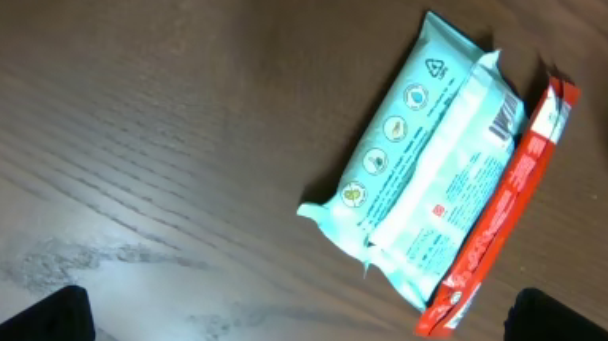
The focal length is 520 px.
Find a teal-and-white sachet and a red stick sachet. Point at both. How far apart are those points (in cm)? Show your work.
Teal-and-white sachet: pixel (429, 157), depth ~ 25.3 cm
Red stick sachet: pixel (500, 221), depth ~ 26.5 cm
Gap across the image ~ 5.2 cm
Depth gap = 26.5 - 25.3 = 1.2 cm
Total distance = sqrt(gap across the image**2 + depth gap**2) = sqrt(5.2**2 + 1.2**2) = 5.3 cm
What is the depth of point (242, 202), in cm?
26.9
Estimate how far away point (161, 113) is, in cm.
26.0
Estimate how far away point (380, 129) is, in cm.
25.3
